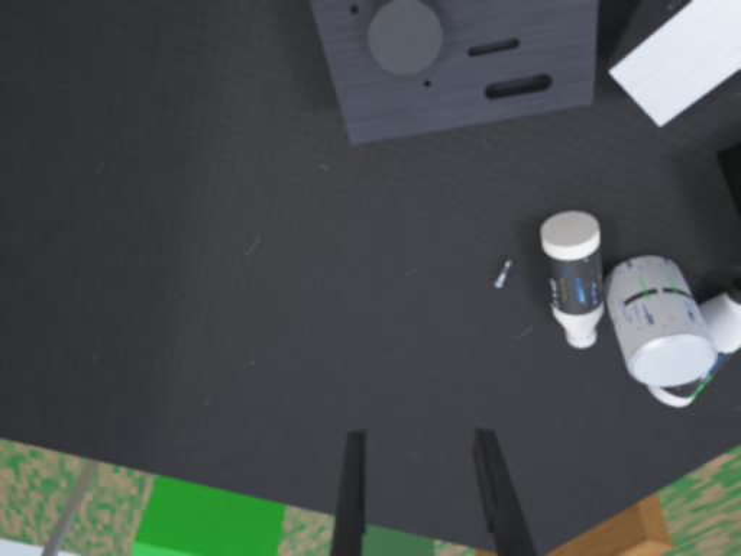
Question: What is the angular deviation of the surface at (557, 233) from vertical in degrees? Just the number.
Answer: 0

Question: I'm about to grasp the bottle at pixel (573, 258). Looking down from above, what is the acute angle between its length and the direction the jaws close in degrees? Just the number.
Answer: 73

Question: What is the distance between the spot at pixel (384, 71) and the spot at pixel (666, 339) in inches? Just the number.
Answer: 13

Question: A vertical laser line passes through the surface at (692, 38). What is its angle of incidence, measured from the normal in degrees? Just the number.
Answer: 0

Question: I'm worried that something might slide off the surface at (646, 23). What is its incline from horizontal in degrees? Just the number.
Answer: 90

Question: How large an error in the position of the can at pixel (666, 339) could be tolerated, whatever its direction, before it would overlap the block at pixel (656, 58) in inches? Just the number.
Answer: 7

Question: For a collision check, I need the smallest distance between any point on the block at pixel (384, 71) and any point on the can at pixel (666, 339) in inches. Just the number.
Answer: 8

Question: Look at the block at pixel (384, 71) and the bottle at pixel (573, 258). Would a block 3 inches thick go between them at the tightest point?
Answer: Yes

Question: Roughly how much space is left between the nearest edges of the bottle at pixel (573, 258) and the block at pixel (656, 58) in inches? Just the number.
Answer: 4

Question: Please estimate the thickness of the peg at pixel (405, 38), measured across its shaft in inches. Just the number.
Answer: 2

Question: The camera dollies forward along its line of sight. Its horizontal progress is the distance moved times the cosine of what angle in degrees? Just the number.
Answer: 46

